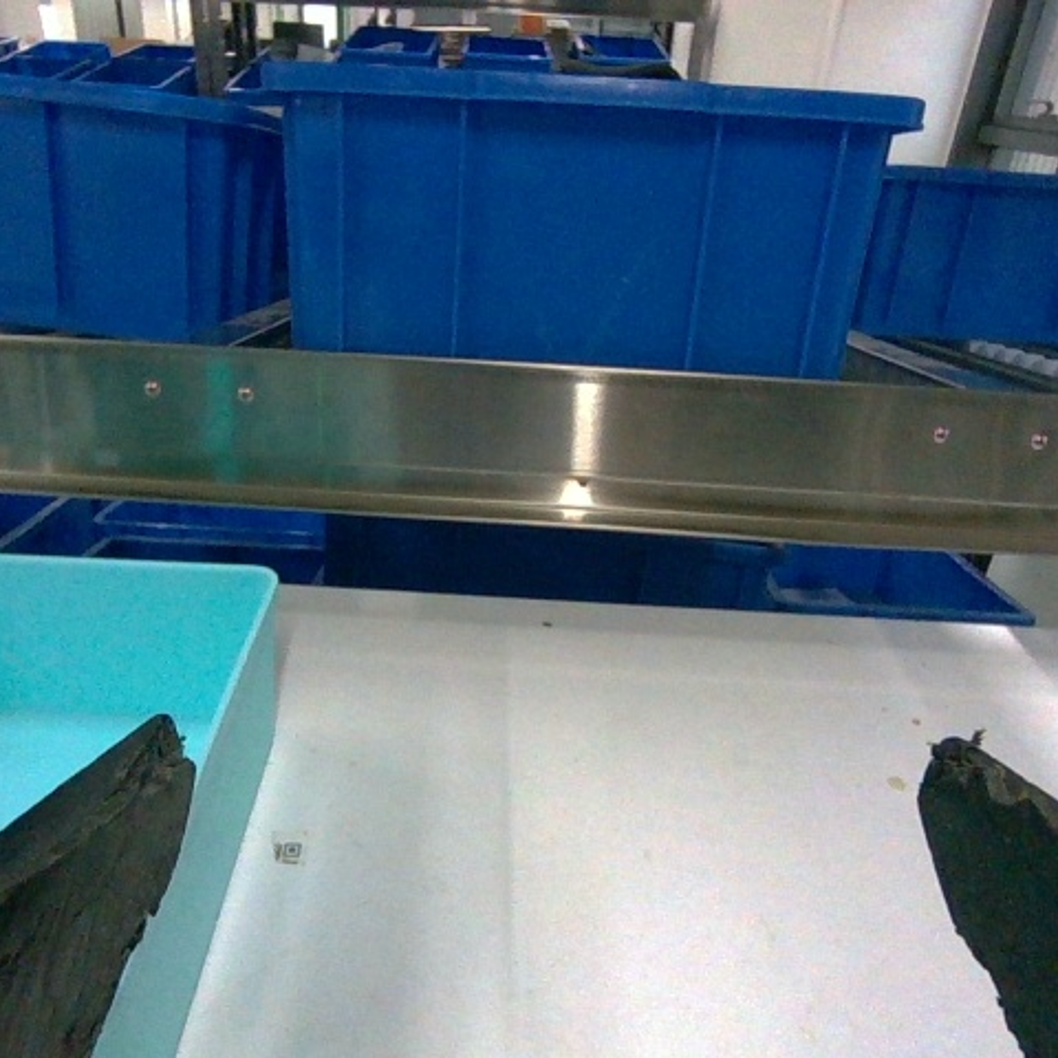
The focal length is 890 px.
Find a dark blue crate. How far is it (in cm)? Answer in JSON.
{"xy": [979, 254], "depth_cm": 92.1}
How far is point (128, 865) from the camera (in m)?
0.085
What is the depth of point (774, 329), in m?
0.521
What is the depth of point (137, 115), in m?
0.596
